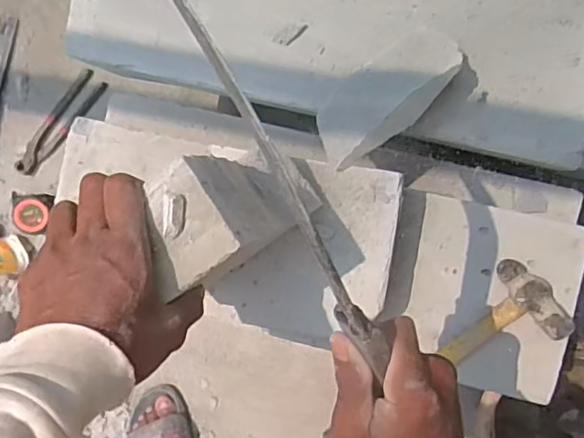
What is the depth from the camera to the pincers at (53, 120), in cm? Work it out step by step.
Opposite edges: (93, 71), (15, 168)
Real size parallel to the image plane ≈ 22.5 cm
Size in pixels = √((93 − 15)² + (168 − 71)²) = 124 px
Focal length ≈ 600 px
Depth = focal length × real size ÷ size in pixels = 600 × 22.5 ÷ 124 = 108.9 cm
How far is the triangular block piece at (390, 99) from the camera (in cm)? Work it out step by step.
Opposite edges: (321, 141), (456, 44)
Real size parallel to the image plane ≈ 16.8 cm
Size in pixels = √((456 − 321)² + (141 − 44)²) = 166 px
Depth = focal length × real size ÷ size in pixels = 600 × 16.8 ÷ 166 = 60.7 cm
